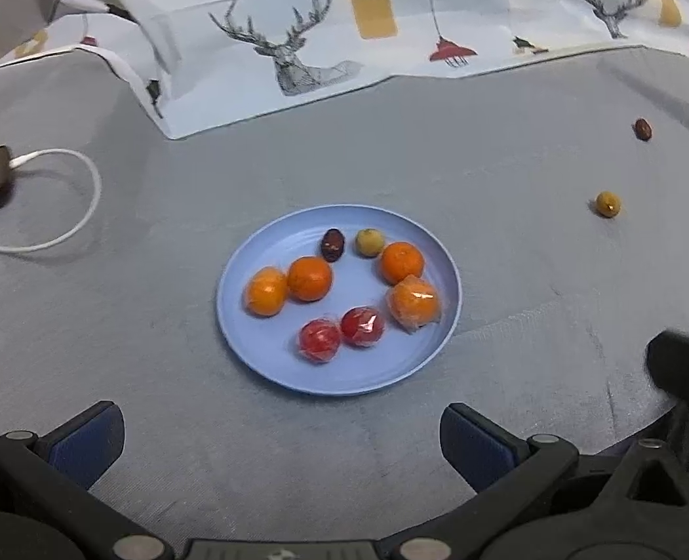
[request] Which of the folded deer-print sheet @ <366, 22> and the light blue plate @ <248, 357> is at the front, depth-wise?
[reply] the light blue plate
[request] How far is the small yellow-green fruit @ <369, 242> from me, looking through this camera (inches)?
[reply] 17.0 inches
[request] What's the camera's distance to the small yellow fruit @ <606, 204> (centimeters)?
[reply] 45.4 centimeters
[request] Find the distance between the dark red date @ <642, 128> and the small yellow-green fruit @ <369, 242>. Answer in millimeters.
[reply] 435 millimeters
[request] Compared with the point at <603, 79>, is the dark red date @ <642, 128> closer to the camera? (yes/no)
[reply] yes
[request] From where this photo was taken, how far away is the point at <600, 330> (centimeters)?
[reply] 37.6 centimeters
